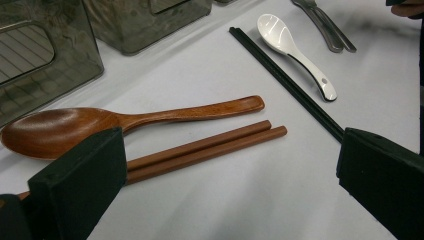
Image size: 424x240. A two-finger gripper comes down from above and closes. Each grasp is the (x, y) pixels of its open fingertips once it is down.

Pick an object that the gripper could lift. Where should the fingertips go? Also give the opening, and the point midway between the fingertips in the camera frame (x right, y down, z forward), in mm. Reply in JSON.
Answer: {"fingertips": [[243, 43], [300, 39]], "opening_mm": 81, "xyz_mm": [76, -94, 261]}

